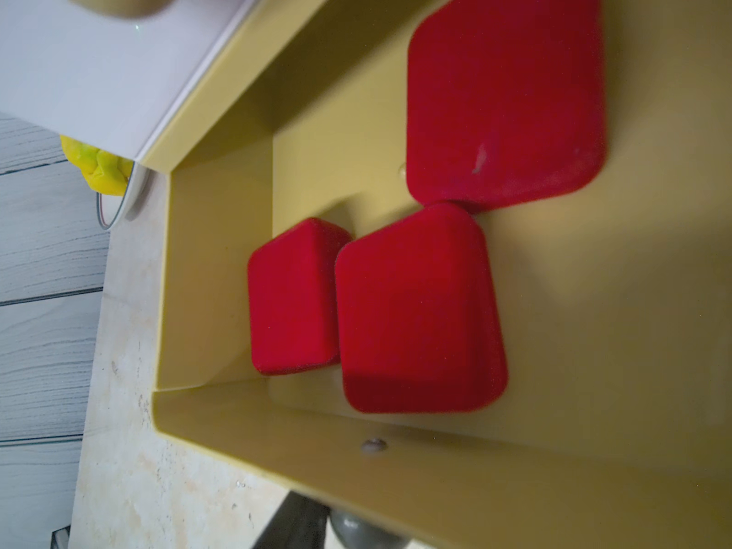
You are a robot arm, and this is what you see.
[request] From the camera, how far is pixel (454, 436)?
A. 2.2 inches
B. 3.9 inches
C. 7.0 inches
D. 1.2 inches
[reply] B
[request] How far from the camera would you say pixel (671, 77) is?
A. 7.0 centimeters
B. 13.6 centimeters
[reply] A
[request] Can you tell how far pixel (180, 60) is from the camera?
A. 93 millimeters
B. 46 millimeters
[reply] A
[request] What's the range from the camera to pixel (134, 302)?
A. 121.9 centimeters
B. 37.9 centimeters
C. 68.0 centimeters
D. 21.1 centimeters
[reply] B
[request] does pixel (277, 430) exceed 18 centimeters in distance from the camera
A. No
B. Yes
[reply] A
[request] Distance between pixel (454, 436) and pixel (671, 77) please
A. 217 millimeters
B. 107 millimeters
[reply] B
